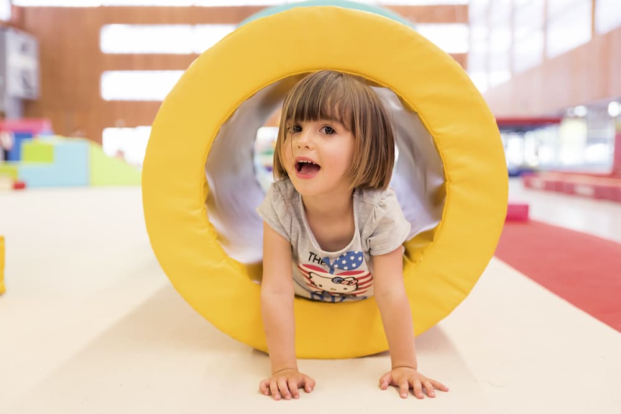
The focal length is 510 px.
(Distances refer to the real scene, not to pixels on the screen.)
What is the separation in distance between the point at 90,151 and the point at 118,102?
6818mm

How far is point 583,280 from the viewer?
174cm

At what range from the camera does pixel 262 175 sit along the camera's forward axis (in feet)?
7.45

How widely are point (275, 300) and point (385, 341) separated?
0.88ft

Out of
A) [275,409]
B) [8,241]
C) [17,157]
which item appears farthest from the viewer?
[17,157]

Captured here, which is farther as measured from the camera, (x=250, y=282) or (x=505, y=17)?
(x=505, y=17)

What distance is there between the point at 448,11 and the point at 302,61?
1283 cm

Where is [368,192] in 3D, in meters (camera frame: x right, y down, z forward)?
(0.12, -0.03, 1.09)

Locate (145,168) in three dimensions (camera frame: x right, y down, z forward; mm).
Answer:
(-346, -81, 1071)

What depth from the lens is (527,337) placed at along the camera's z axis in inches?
48.4

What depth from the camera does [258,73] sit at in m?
1.05

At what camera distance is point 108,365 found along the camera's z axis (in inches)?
42.5

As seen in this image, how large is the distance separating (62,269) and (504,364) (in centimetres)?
163

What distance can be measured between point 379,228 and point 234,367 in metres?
0.42

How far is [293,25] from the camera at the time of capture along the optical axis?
1029 mm

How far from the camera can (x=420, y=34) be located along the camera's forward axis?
3.42 ft

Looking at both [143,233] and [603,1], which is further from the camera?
[603,1]

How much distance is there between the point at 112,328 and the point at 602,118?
8.53m

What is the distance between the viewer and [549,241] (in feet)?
8.20

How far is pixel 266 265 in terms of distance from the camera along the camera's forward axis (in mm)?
1086

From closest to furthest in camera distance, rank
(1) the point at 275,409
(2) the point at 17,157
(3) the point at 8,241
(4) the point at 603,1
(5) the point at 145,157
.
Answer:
(1) the point at 275,409, (5) the point at 145,157, (3) the point at 8,241, (4) the point at 603,1, (2) the point at 17,157

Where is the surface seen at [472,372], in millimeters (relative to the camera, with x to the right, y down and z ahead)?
(328, 335, 1031)

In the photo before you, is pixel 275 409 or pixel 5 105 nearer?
pixel 275 409
